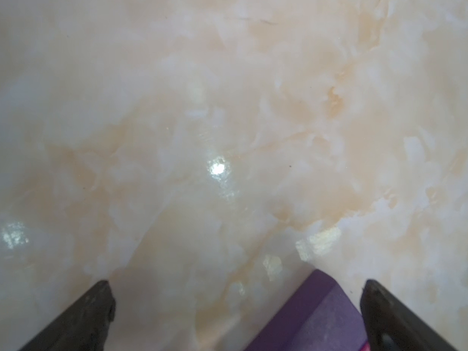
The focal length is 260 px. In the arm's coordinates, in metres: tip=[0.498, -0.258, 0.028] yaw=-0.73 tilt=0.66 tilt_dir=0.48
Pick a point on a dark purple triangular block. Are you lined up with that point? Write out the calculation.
Dark purple triangular block: at (304, 349)
Where the gripper would land if it went straight down: (230, 282)
Error right in the picture ≈ 0.027 m
Error up in the picture ≈ -0.021 m
Picture right, in the arm's axes = (cos(yaw), sin(yaw)) = (cos(-0.73), sin(-0.73)) = (0.745, -0.667)
Picture up, in the arm's axes = (-sin(yaw), cos(yaw)) = (0.667, 0.745)
Move = error right × picture right + error up × picture up = 0.027 × (0.745, -0.667) + (-0.021) × (0.667, 0.745) = (0.006, -0.034) m
Target = tip + move = (0.498, -0.258) + (0.006, -0.034) = (0.504, -0.292) m
Distance to move = √(0.006² + (-0.034)²) = 0.035 m
Lined up (within 0.02 m)? 0.035 ≥ 0.02, so no
